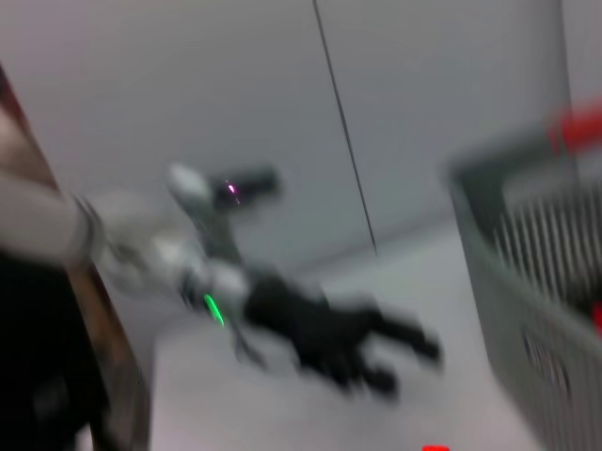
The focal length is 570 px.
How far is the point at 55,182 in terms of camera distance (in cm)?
77.8

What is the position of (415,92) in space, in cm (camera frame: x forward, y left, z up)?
(83.4, -15.8, 19.7)

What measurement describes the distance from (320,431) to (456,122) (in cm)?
53.4

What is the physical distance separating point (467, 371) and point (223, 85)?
48.5 cm

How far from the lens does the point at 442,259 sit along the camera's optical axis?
2.296 feet

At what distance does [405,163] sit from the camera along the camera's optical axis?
0.874 m

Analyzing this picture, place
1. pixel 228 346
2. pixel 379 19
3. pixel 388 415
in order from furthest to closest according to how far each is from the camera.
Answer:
pixel 379 19 → pixel 228 346 → pixel 388 415

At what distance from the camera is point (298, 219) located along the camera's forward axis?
2.857ft

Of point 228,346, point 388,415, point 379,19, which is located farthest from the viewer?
point 379,19

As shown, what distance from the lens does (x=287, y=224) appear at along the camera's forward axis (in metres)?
0.870

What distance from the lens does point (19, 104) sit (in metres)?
0.733

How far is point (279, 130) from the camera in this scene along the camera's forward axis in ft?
2.676

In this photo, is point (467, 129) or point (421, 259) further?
point (467, 129)

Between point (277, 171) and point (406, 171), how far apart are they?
20.3 centimetres

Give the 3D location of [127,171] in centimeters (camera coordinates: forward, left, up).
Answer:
(78.8, 24.7, 7.7)

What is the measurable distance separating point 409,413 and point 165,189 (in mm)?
476

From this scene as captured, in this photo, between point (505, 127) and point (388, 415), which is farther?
point (505, 127)

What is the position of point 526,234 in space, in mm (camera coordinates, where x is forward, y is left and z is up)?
(564, -216, -7)

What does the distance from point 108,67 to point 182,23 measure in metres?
0.110

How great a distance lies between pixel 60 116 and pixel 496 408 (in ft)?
2.045

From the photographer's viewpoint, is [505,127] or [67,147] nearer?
[67,147]

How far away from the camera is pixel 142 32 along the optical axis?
2.387ft

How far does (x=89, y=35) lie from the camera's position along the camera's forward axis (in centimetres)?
71.7
